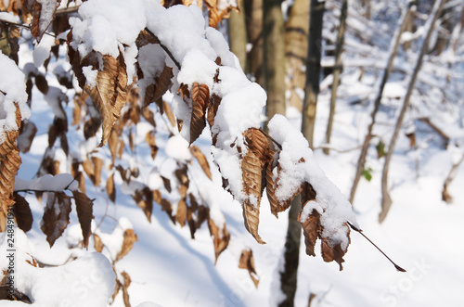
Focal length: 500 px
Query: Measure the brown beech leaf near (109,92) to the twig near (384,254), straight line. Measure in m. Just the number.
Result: 0.271
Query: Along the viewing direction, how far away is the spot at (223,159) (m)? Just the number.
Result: 0.436
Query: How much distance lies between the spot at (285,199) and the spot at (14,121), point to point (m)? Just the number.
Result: 0.242
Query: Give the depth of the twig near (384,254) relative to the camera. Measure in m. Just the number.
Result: 0.430
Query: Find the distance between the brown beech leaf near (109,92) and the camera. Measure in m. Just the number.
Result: 0.428
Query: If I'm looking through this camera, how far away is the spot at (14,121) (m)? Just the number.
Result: 0.428
